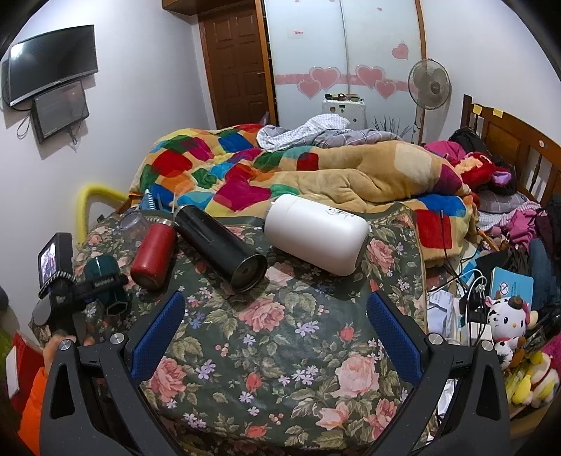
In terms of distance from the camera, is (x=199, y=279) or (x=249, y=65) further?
(x=249, y=65)

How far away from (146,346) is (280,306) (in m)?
0.220

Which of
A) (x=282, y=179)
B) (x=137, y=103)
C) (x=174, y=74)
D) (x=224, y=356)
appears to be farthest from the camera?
(x=174, y=74)

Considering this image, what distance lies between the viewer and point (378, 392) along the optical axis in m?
0.173

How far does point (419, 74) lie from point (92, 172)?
2416 mm

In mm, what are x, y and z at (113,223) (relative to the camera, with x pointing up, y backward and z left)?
(31, -668, 615)

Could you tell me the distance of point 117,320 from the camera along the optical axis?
27.7 cm

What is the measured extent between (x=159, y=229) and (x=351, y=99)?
1.820 meters

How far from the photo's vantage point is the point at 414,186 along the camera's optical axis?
527mm

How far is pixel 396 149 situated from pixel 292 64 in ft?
5.560

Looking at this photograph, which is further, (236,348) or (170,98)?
(170,98)

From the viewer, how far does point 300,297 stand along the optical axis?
0.282 m

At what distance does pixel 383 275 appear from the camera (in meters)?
0.319

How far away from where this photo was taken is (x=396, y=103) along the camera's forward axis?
1.576 meters

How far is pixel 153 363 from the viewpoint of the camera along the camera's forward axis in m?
0.073

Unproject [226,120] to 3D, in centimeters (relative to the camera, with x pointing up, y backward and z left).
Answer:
(152.3, -264.2, 64.5)

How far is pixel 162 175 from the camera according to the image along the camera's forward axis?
72.2cm
